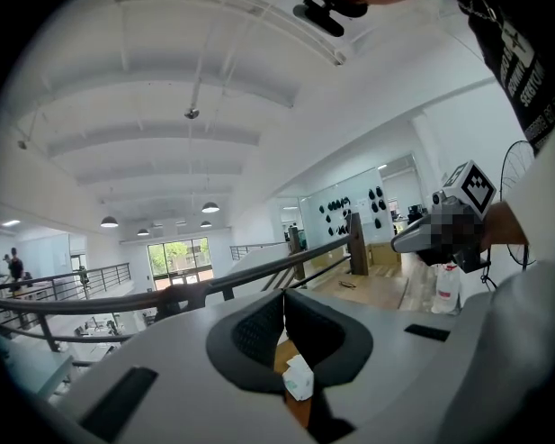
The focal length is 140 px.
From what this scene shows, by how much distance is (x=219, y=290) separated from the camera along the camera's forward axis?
69.0 cm

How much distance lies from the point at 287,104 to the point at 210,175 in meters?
3.18

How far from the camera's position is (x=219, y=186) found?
16.648ft

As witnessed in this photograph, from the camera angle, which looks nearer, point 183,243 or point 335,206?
point 335,206

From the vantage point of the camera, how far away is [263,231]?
4143 mm

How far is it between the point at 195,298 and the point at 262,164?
332.3cm

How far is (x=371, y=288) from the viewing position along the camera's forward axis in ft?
2.35

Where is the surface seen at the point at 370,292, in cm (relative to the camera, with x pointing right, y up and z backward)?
(56.8, -43.4, -68.1)

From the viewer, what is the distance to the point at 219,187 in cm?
509.3

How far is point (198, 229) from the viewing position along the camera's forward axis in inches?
214.71

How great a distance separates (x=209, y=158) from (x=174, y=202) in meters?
2.86

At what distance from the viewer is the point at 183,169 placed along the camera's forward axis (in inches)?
137.67

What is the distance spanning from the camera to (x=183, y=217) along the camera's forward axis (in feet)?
18.04

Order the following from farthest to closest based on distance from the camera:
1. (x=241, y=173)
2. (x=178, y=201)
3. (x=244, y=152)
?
(x=178, y=201) > (x=241, y=173) > (x=244, y=152)

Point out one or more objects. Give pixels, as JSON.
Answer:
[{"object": "pack", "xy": [299, 378]}]

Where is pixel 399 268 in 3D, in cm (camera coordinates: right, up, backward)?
(251.2, -96.7, -212.9)

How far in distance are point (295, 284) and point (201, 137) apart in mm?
3376
